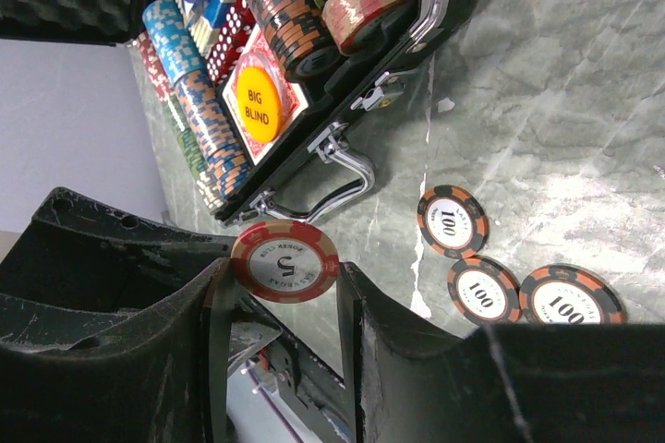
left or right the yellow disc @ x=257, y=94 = left
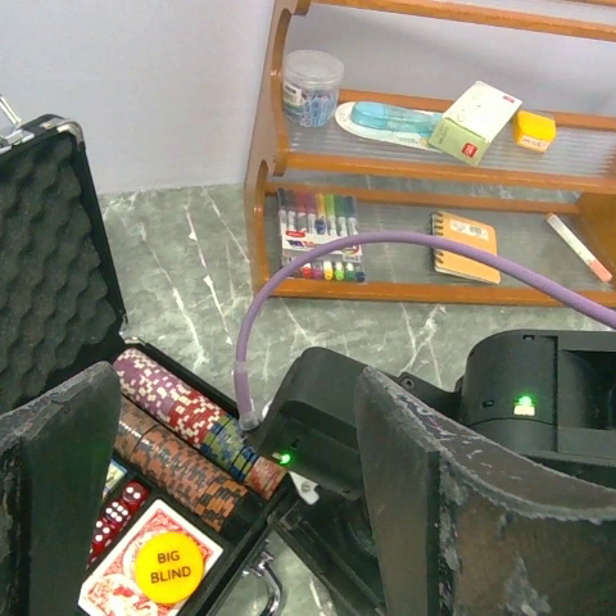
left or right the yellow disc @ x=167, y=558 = left
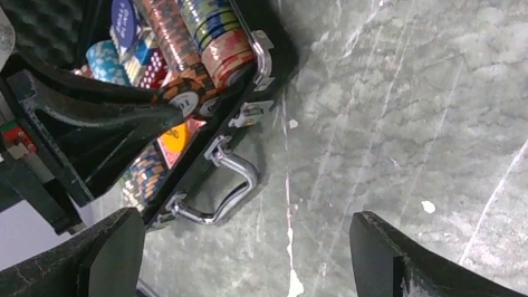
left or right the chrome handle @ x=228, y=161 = left
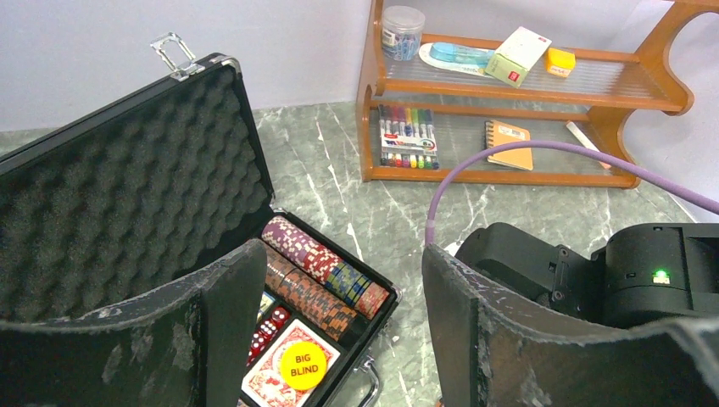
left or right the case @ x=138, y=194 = left
